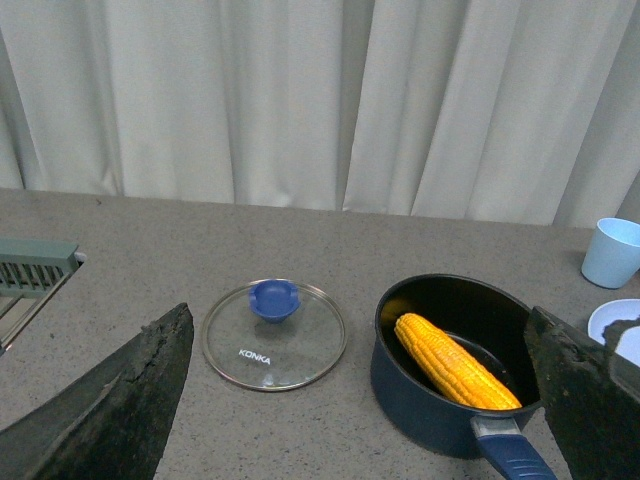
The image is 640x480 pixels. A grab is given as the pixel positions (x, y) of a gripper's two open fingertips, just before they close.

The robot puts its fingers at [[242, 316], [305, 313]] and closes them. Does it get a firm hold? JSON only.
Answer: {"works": true}

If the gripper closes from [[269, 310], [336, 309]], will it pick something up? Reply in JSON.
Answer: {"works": false, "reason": "finger_hits_object"}

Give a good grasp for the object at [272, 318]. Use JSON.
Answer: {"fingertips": [[240, 317], [307, 315]]}

